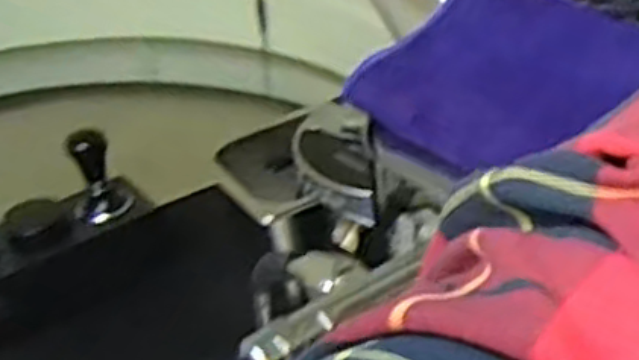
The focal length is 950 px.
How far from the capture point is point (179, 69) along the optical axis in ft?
4.96

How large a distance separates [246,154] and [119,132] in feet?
2.06

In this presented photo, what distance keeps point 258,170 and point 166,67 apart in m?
0.55

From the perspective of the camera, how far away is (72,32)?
186.6 centimetres

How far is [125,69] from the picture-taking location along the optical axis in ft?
5.11

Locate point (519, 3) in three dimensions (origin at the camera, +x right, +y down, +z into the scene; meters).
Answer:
(0.097, -0.085, 0.460)

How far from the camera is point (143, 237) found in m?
1.04

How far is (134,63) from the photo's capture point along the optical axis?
1.53 meters

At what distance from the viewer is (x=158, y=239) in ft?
3.45

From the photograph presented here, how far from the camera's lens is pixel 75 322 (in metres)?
1.04

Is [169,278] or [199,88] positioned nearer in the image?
[169,278]

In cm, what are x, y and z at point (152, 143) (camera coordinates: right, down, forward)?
(-26.9, -5.8, 155.5)

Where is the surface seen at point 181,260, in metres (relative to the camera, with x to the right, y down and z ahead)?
(-0.156, 0.091, 1.080)

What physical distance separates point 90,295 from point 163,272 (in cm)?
8.5

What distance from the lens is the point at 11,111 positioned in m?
1.68

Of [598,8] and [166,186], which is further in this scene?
[166,186]

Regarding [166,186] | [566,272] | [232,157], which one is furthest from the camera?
[166,186]

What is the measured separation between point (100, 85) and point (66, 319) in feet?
2.22

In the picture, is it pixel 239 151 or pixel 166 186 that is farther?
pixel 166 186

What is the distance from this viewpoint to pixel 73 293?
3.375 ft

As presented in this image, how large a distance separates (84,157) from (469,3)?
0.64 m

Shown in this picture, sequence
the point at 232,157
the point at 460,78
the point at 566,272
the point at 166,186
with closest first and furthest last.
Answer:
the point at 566,272 → the point at 460,78 → the point at 232,157 → the point at 166,186
